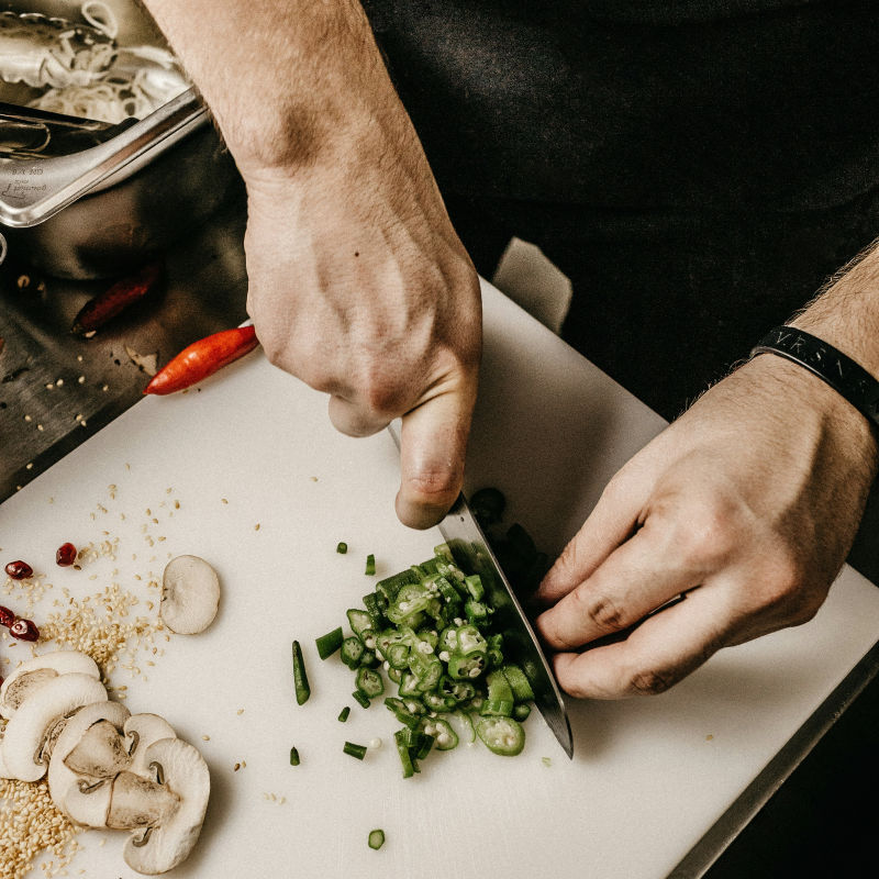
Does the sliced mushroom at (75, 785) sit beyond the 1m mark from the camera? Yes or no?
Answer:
no
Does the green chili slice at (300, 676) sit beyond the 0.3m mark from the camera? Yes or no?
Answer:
yes
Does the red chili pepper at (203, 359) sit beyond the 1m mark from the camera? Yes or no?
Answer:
no
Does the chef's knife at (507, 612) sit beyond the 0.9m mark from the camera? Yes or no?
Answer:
no
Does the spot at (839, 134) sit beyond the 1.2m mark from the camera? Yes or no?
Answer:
no
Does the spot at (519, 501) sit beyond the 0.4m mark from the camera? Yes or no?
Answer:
yes
